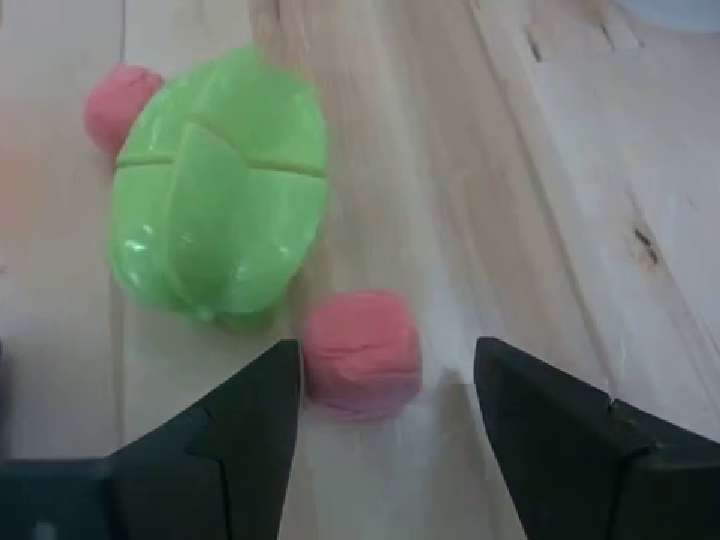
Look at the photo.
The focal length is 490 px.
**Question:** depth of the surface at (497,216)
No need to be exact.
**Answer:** 6 inches

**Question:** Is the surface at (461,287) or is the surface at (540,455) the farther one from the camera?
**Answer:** the surface at (461,287)

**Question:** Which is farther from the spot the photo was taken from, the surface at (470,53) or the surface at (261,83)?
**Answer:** the surface at (470,53)

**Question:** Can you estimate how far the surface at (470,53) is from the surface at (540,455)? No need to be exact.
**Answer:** 5 inches

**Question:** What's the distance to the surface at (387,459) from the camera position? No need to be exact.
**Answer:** 4 inches

